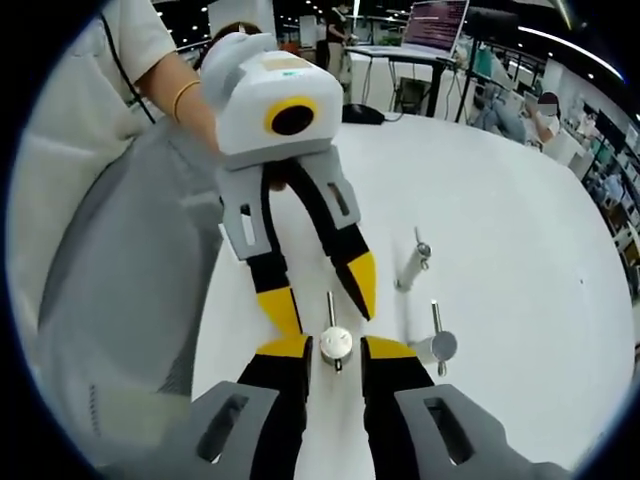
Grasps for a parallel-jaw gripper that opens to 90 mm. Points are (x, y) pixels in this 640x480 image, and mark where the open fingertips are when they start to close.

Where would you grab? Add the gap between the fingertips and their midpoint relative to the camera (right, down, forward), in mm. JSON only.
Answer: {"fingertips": [[390, 269], [432, 270]], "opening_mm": 38, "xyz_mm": [69, 22, 168]}

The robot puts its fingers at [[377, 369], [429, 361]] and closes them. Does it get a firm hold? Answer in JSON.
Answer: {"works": false, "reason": "misses"}

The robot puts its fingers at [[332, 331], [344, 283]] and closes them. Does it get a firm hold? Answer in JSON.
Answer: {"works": false, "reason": "finger_hits_object"}

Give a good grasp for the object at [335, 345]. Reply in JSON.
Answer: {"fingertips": [[309, 352], [364, 352]]}

